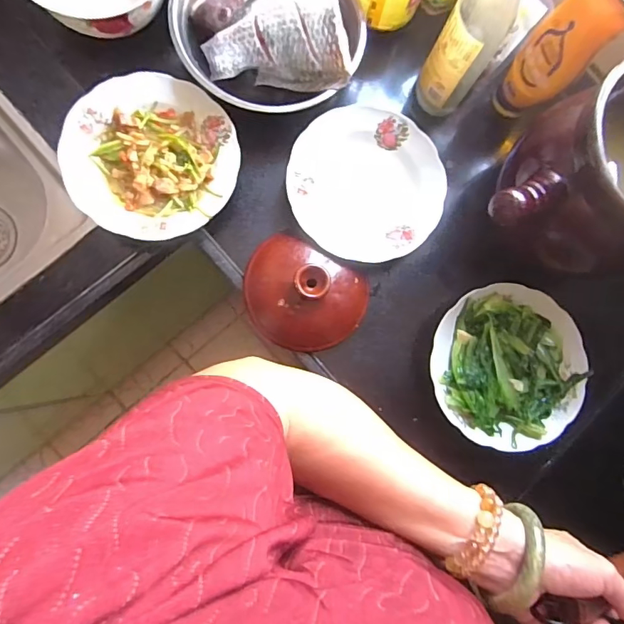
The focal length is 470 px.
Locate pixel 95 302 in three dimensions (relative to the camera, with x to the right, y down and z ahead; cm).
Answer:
(-26.5, -1.2, 58.3)

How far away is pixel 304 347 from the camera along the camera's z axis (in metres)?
0.584

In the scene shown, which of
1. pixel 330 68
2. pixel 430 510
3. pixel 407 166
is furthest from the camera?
pixel 407 166

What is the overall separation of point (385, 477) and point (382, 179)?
41.5cm

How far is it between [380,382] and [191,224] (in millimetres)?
305

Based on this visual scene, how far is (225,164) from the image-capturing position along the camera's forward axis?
1.886ft

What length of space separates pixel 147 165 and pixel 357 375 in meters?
0.361

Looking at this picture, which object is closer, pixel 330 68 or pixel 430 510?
pixel 430 510

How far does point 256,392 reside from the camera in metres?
0.307

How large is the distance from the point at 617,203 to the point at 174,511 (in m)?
0.471

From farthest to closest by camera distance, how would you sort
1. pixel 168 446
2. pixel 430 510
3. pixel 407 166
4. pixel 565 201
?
pixel 407 166
pixel 565 201
pixel 430 510
pixel 168 446

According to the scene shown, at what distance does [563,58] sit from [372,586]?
593mm

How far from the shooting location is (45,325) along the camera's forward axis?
21.98 inches

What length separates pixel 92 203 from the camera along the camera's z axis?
55.3 cm

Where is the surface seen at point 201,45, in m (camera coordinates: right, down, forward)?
(-0.137, -0.333, 0.593)

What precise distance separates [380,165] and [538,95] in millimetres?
216

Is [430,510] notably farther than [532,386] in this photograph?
No

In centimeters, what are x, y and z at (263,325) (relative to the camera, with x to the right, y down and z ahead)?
(-5.9, 1.6, 58.0)

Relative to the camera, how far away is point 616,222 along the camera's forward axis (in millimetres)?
453

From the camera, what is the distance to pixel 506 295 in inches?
23.34

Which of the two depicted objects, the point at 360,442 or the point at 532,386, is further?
the point at 532,386

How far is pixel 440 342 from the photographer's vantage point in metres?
0.573

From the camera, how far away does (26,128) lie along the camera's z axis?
23.41 inches
